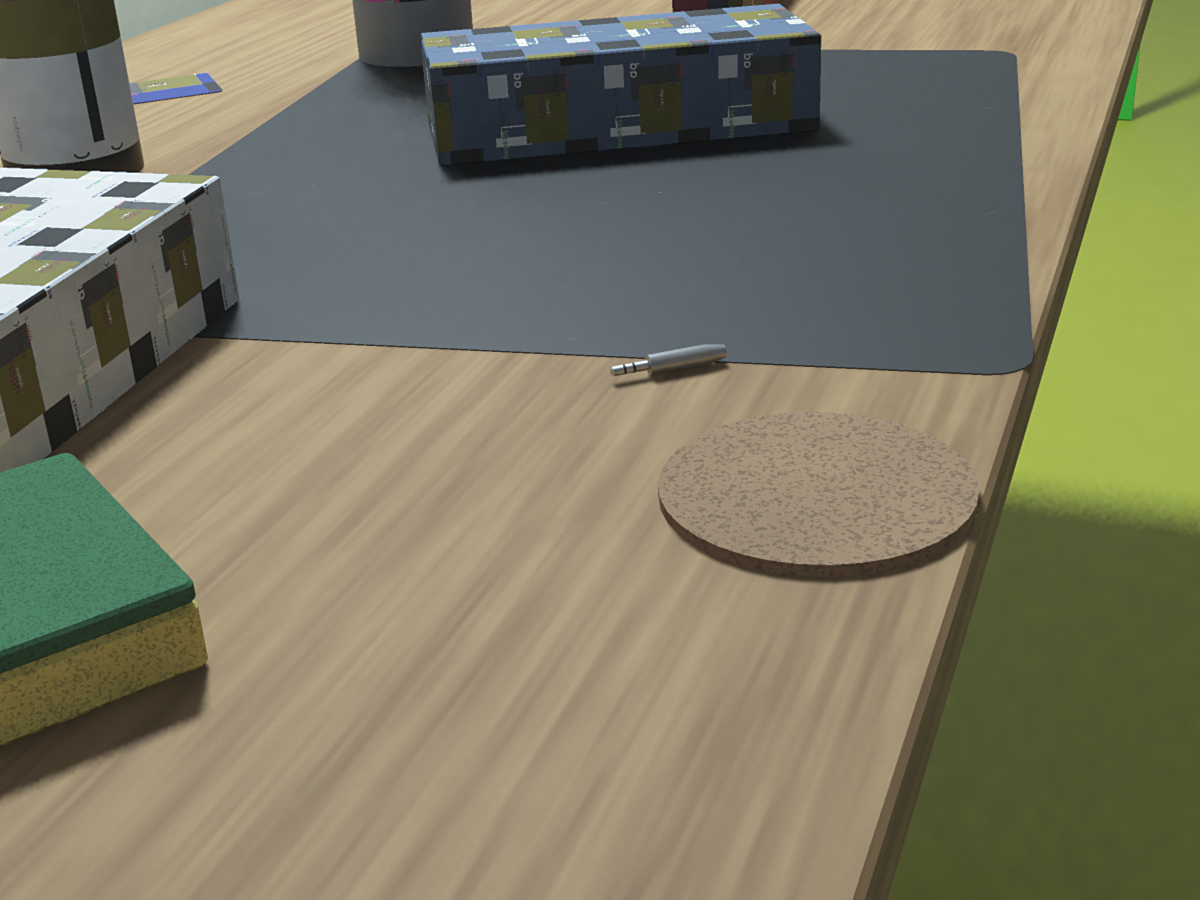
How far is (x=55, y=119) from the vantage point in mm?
765

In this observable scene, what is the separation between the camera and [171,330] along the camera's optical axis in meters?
0.585

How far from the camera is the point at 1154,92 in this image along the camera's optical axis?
3380 mm

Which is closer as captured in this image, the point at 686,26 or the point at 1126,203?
the point at 686,26

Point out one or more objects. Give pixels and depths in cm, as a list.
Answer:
- plug [674, 360]: 54.9 cm

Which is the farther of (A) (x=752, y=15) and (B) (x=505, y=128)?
(A) (x=752, y=15)

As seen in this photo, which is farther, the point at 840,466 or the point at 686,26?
the point at 686,26

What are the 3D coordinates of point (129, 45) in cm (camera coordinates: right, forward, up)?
(-32.8, 108.3, 28.2)

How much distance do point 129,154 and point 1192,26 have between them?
367.6 cm

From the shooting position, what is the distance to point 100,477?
50.3cm

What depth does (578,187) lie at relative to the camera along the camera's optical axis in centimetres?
74.8

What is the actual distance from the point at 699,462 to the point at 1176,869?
973 millimetres

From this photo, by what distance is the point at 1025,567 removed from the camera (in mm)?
1700

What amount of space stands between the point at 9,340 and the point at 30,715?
0.158 m

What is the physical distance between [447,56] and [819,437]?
1.242 ft

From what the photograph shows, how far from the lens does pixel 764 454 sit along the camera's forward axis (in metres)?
0.486

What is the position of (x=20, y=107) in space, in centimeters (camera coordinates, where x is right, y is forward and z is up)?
(-28.4, 76.2, 16.8)

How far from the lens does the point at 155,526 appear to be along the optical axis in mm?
472
